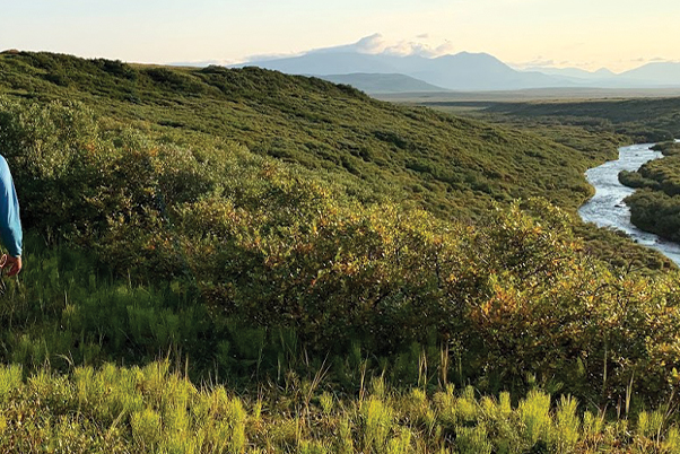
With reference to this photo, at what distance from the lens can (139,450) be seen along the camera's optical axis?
4.32 metres

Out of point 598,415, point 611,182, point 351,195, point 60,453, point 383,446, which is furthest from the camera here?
point 611,182

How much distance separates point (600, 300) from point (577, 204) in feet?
122

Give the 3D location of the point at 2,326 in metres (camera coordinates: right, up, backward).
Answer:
(-3.84, -1.14, -6.91)

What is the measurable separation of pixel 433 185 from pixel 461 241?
2781cm

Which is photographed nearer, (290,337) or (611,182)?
(290,337)

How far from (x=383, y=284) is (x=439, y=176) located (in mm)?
32540

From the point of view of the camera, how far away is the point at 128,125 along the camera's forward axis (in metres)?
21.0

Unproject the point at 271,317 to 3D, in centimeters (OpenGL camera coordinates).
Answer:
(-87, -111, -791)

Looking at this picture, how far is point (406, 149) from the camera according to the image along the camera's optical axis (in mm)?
44653

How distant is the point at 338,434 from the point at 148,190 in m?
7.27

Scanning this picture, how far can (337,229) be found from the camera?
8964mm

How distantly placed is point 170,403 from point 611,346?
4870mm

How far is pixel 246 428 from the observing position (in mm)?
5262

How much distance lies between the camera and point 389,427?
549 cm

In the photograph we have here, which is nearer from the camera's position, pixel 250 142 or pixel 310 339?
pixel 310 339

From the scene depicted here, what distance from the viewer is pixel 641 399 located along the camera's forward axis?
23.4 ft

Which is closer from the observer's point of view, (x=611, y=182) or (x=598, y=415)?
(x=598, y=415)

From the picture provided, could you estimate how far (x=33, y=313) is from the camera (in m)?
7.39

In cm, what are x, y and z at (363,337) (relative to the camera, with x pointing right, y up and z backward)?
(24, -132, -793)

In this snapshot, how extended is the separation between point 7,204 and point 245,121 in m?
36.2

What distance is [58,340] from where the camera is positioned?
6.59 metres

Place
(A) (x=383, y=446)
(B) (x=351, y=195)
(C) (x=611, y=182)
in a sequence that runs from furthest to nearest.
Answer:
(C) (x=611, y=182)
(B) (x=351, y=195)
(A) (x=383, y=446)
